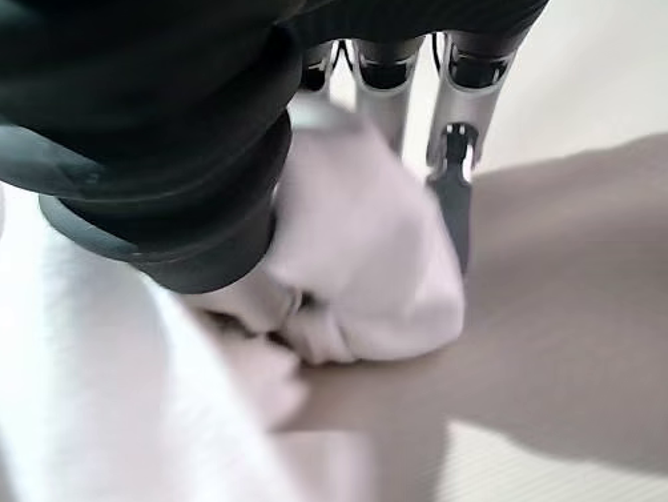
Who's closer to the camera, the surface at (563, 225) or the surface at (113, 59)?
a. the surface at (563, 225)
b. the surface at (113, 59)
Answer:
b
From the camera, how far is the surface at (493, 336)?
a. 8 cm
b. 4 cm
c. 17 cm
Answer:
c
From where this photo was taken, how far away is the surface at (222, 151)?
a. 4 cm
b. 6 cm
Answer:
b
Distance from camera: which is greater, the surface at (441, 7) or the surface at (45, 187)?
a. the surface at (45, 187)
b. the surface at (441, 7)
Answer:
b
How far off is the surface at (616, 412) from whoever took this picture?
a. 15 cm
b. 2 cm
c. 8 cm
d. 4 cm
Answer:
a
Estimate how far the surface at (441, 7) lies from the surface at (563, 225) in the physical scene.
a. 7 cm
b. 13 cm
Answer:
b
